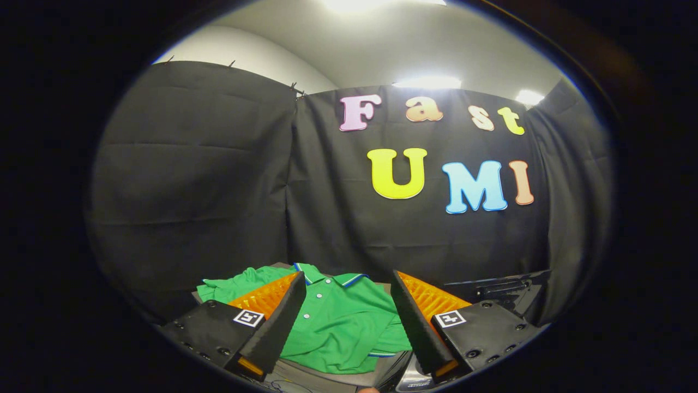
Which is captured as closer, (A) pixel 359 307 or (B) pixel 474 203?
(A) pixel 359 307

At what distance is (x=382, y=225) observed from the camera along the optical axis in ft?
3.019

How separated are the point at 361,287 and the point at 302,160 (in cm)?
86.3

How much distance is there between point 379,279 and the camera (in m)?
0.903

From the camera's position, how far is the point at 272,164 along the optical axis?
84.1cm

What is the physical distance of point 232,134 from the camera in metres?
0.618

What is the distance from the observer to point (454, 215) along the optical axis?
81.7cm

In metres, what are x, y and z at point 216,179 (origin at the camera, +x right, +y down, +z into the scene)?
(-0.567, -0.118, 0.579)

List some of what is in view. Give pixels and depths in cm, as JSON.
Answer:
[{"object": "green polo shirt", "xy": [341, 319], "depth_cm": 20.4}]

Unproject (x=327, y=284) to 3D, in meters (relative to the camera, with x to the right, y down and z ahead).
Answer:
(-0.045, 0.165, 0.287)

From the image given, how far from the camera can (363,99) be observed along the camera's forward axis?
3.311ft

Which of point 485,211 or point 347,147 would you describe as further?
point 347,147

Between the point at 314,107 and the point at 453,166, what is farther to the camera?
the point at 314,107

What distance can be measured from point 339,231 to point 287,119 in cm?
82.7

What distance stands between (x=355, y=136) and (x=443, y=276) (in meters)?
1.036

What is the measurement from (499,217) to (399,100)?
3.387 feet

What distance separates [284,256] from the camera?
91.3 centimetres

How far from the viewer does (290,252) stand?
947 mm
